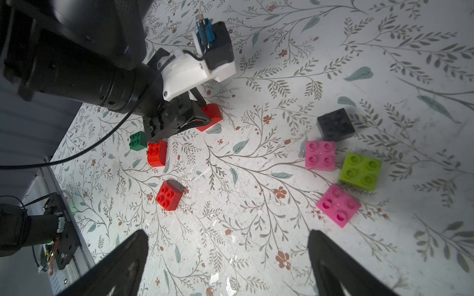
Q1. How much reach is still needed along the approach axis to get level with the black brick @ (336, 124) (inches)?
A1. approx. 5.2 inches

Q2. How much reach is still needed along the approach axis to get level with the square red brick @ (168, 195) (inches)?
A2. approx. 6.1 inches

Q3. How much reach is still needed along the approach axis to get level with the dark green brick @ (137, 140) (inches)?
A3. approx. 10.2 inches

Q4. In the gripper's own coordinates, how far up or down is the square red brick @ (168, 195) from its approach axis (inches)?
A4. 4.3 inches down

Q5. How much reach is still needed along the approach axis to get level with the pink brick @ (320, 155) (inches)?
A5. approx. 4.5 inches

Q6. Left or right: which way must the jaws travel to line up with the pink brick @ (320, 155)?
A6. right

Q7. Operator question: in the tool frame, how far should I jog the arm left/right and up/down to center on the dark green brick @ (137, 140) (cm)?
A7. 20.0 centimeters to the left; 6.4 centimeters down

